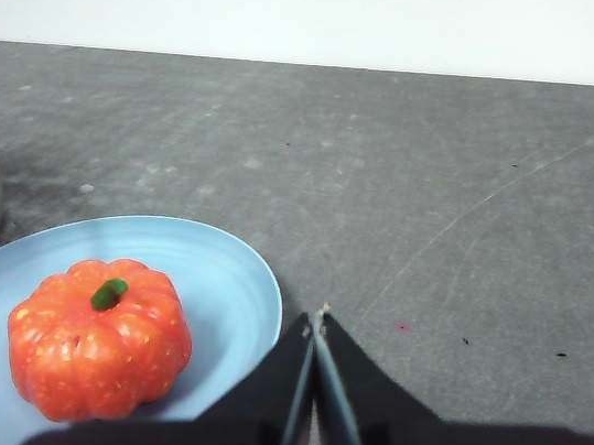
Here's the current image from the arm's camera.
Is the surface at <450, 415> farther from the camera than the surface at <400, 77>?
no

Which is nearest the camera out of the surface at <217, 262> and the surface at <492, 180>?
Of the surface at <217, 262> and the surface at <492, 180>, the shallower in depth is the surface at <217, 262>.

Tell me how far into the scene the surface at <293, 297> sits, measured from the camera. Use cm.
From where the picture was taken, the surface at <293, 297> is about 32 centimeters away.

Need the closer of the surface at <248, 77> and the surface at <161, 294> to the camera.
For the surface at <248, 77> versus the surface at <161, 294>, closer to the camera is the surface at <161, 294>.

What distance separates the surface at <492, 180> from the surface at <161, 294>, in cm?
The surface at <492, 180> and the surface at <161, 294> are 33 centimeters apart.

